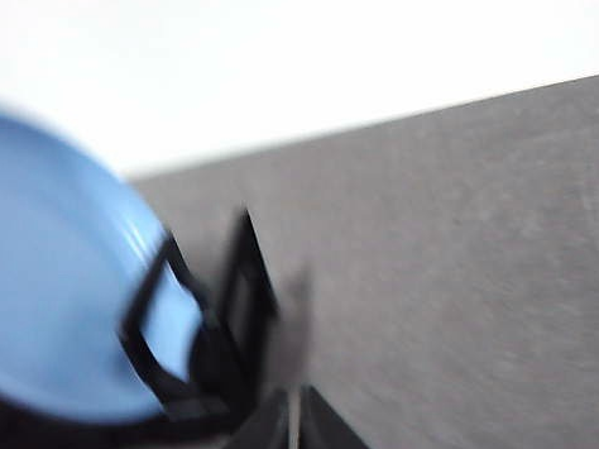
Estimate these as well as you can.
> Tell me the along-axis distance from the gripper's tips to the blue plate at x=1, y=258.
About 0.183 meters, forward only.
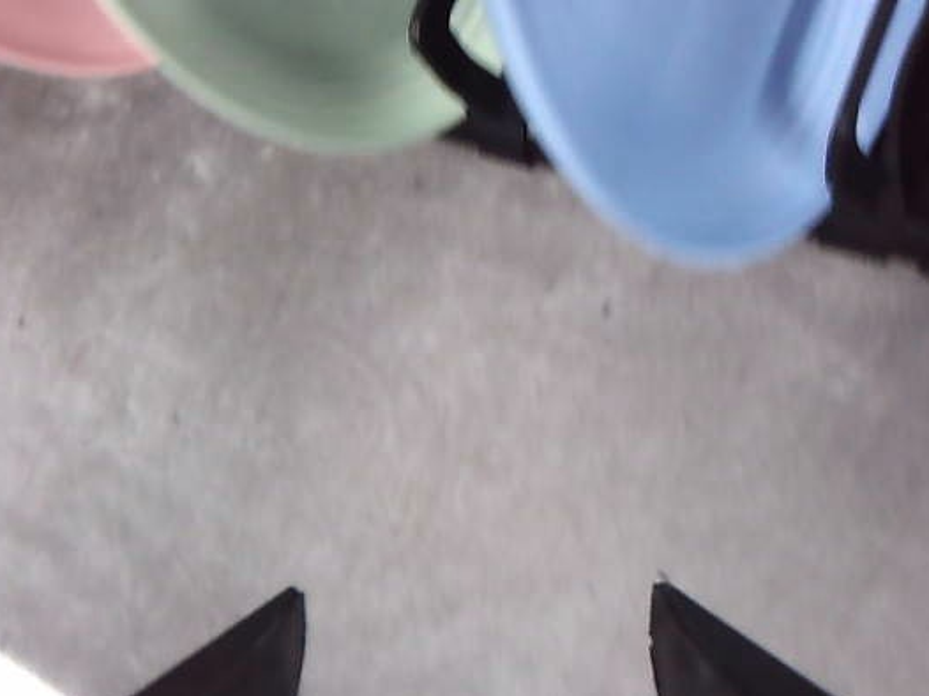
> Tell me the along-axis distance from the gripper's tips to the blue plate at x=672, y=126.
About 0.144 meters, forward only.
